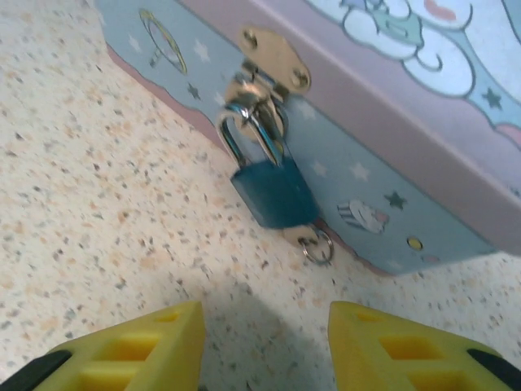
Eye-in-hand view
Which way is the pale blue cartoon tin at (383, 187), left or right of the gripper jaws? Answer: I'm going with right.
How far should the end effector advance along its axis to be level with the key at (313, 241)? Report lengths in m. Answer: 0.040 m.
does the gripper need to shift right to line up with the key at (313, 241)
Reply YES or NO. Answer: YES
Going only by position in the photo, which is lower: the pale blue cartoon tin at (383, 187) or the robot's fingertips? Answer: In the photo, the robot's fingertips appear lower than the pale blue cartoon tin at (383, 187).
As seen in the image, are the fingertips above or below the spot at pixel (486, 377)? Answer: The fingertips appear above the spot at pixel (486, 377) in the image.
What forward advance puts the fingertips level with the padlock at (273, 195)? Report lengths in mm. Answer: 31 mm ahead.
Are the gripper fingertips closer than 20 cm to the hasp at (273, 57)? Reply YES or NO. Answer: YES
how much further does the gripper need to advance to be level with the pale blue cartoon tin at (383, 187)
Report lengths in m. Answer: 0.017 m along the approach axis.
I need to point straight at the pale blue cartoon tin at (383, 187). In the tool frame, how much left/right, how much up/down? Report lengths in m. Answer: You'd move 0.034 m right and 0.034 m up.
